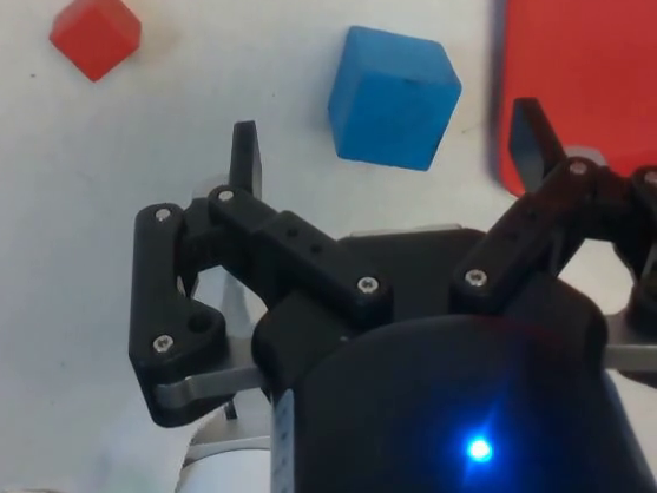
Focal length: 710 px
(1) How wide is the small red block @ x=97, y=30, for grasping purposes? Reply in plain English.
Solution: Approximately 3.7 cm.
